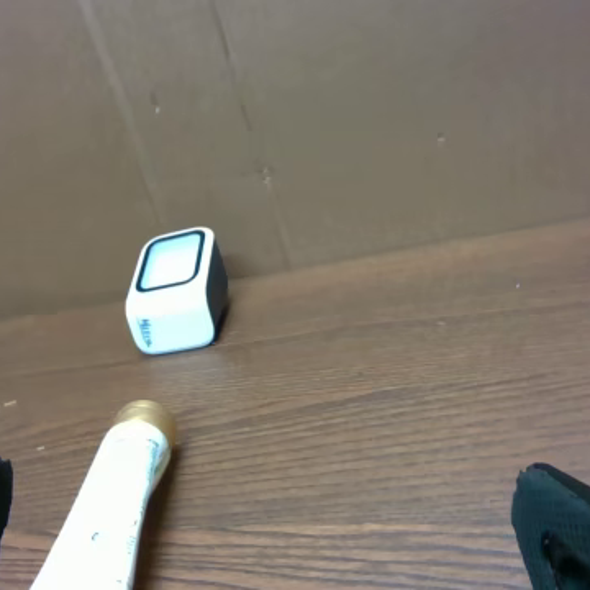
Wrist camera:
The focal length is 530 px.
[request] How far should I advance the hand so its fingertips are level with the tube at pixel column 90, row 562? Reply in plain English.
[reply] For the fingertips to be even with the tube at pixel column 90, row 562, the arm must advance 5.0 in.
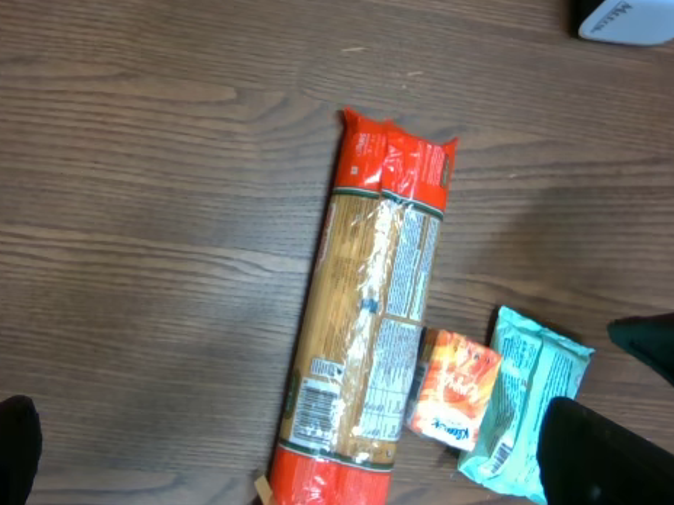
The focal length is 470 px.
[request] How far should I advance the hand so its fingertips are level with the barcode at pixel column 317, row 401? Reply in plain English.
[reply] For the fingertips to be even with the barcode at pixel column 317, row 401, the arm must advance 6.7 in.
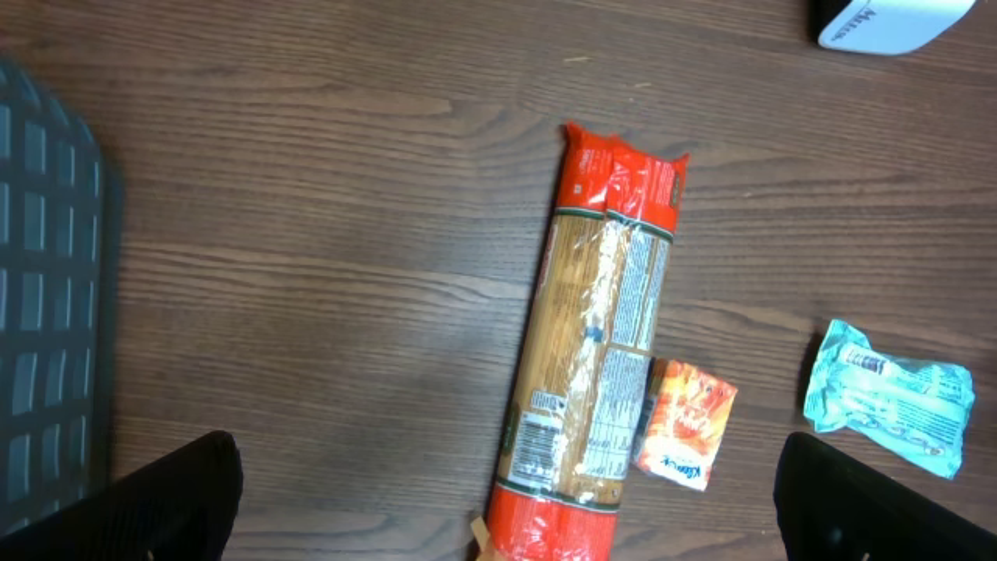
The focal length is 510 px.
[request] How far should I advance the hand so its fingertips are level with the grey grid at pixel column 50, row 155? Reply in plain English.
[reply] For the fingertips to be even with the grey grid at pixel column 50, row 155, the arm must advance 6.9 in.
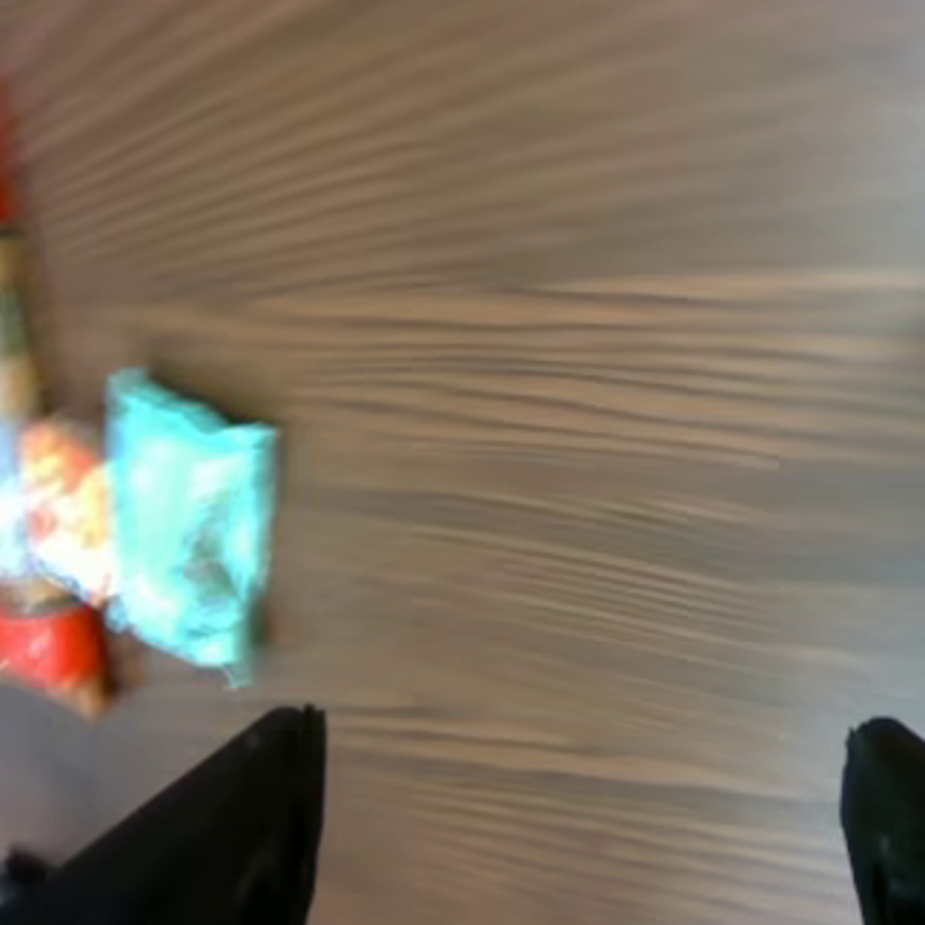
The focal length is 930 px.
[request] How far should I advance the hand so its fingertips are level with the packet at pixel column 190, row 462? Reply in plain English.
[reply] For the fingertips to be even with the packet at pixel column 190, row 462, the arm must advance 9.7 in.
